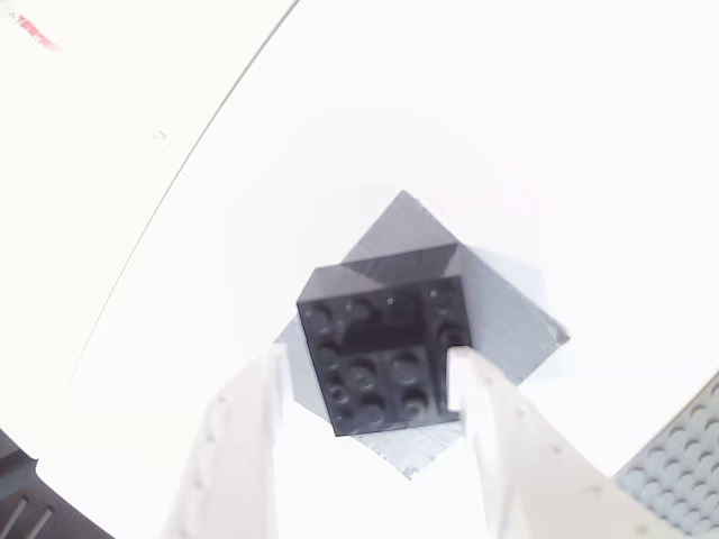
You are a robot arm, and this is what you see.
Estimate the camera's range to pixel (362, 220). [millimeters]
~131 millimeters
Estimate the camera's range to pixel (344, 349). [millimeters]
~120 millimeters
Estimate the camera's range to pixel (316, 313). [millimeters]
~118 millimeters
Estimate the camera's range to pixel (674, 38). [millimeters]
~112 millimeters
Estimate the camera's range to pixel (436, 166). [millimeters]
~126 millimeters
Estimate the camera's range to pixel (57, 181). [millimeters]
~133 millimeters
